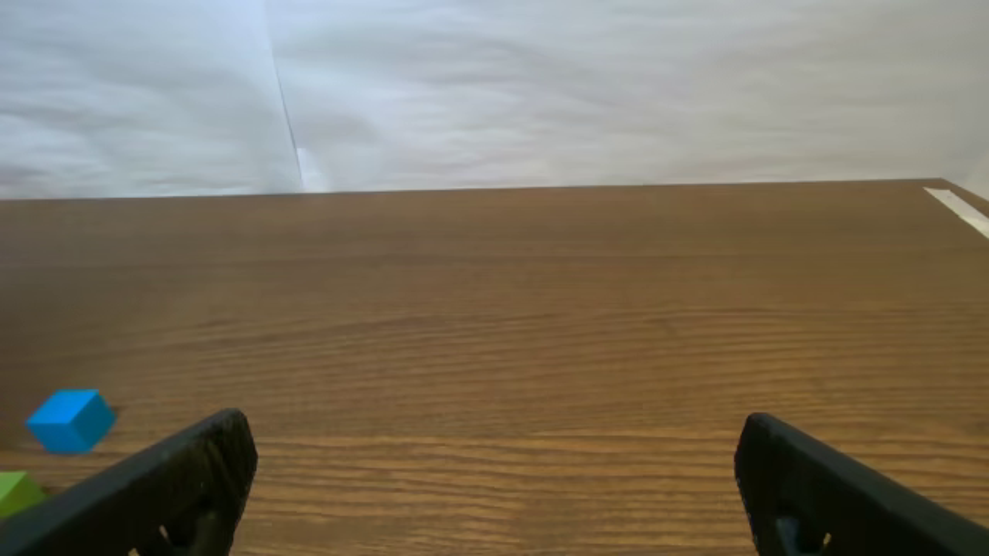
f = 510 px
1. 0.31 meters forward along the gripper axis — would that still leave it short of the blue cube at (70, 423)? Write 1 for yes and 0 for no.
0
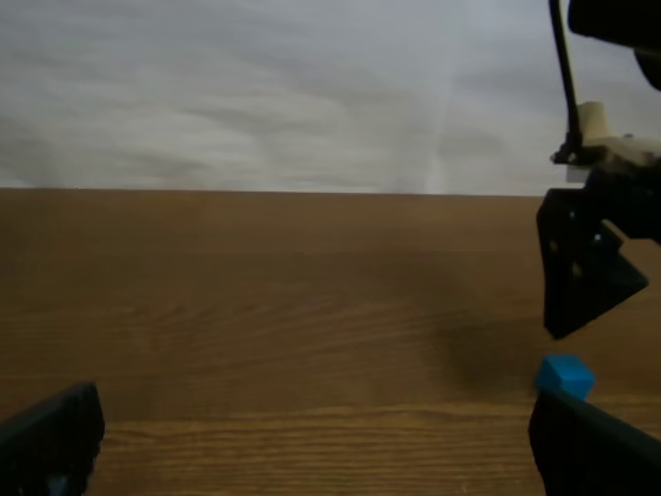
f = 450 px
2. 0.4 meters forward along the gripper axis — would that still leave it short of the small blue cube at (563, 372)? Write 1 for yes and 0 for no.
0
